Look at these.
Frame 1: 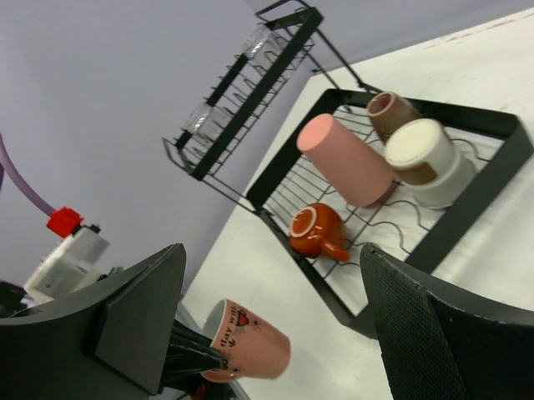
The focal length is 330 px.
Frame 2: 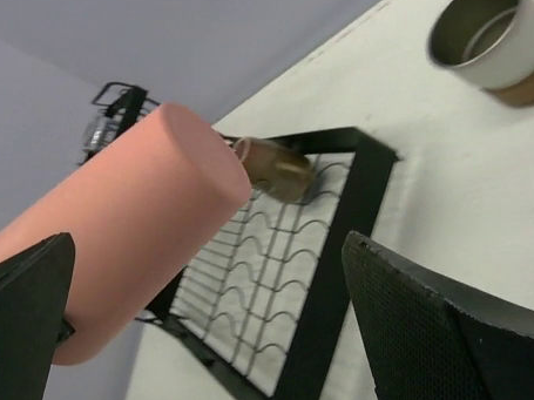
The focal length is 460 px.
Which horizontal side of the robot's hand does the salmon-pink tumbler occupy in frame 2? left
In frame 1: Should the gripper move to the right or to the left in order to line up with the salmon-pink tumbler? right
